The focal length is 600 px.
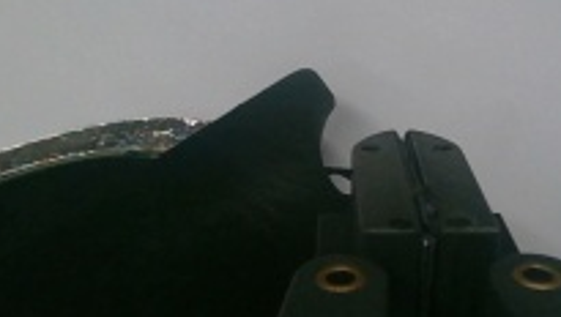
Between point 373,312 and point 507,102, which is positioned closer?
point 373,312

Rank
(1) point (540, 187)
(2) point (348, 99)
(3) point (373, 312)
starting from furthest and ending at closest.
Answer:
(2) point (348, 99) → (1) point (540, 187) → (3) point (373, 312)

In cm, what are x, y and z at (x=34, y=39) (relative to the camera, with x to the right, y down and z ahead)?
(-8.1, -4.0, 20.8)

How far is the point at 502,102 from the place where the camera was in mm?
167

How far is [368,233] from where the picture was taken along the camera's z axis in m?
0.074

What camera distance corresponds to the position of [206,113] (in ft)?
0.592

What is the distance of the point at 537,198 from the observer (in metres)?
0.150

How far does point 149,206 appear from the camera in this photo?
0.334 ft

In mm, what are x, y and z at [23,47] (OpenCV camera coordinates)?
(-84, -37, 207)

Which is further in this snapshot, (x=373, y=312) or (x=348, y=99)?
(x=348, y=99)

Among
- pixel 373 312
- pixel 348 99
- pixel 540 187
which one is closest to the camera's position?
pixel 373 312

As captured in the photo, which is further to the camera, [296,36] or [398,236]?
[296,36]

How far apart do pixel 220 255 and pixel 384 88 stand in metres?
0.095

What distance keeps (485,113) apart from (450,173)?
0.289ft

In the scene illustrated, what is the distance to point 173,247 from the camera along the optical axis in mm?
99

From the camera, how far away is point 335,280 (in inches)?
2.72

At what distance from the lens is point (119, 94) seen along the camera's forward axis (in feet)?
0.623

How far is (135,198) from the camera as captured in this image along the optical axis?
0.102 meters

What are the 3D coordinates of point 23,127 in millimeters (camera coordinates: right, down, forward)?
(-76, -10, 188)

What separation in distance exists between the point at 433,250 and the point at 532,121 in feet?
0.345

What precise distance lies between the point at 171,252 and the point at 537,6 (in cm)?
14.7
